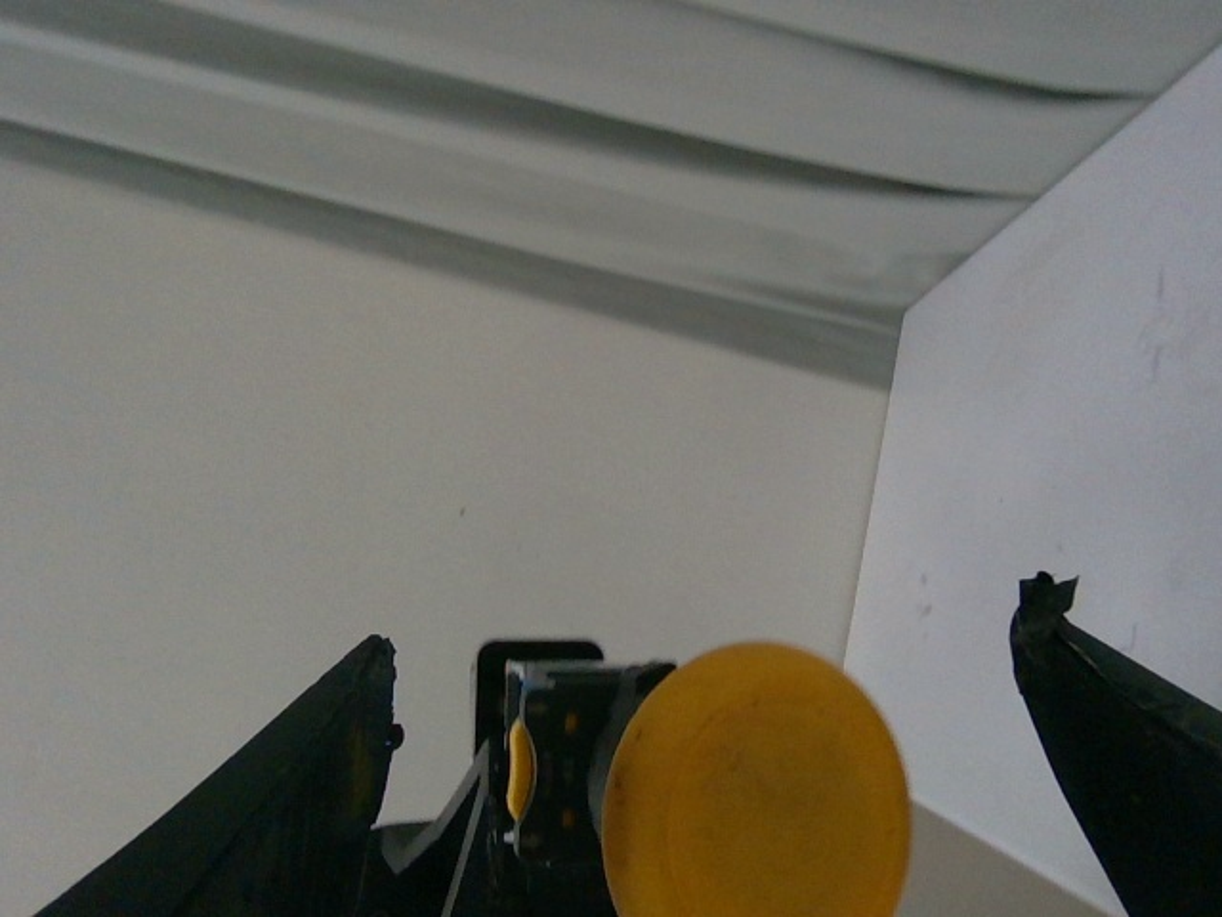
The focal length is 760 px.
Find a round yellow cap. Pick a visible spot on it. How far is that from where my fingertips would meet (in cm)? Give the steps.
Where the fingertips would meet: at (672, 638), depth ≈ 10.0 cm
Round yellow cap: at (757, 797), depth ≈ 8.0 cm
Forward = object depth - fingertip depth = 8.0 - 10.0 = -2.0 cm
Right of the fingertips ≈ 0.7 cm
Down from the fingertips ≈ 1.2 cm
Straight-line distance = sqrt(forward^2 + right^2 + down^2) = sqrt((-2.0)^2 + 0.7^2 + 1.2^2) = 2.4 cm
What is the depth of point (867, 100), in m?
0.507
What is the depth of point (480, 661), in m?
0.241
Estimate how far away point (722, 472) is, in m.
0.820
